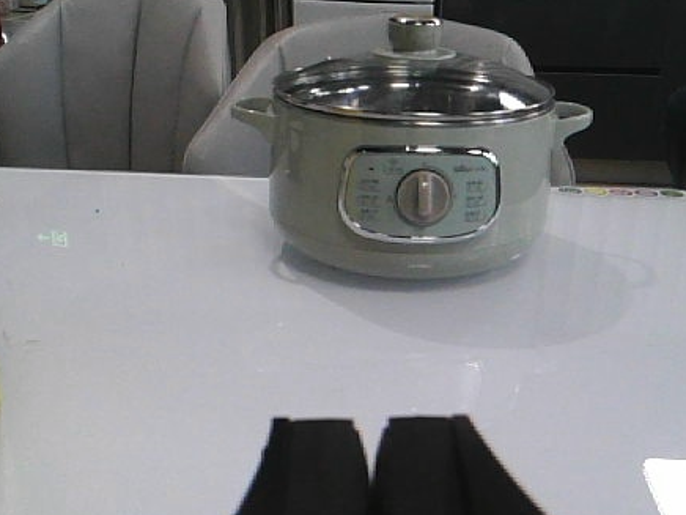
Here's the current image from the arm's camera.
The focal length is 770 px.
(1) Estimate, in the real 3D scene, the distance from point (x=241, y=167) to point (x=288, y=481). (Unit: cm)
Solution: 88.7 centimetres
(2) Depth reading at point (x=158, y=303)? (Unit: cm)
Solution: 59.1 centimetres
(3) which is nearer, point (x=241, y=167) or point (x=320, y=485)
Solution: Point (x=320, y=485)
(4) Which is closer to the camera if you compare point (x=73, y=479) and point (x=339, y=312)?
Solution: Point (x=73, y=479)
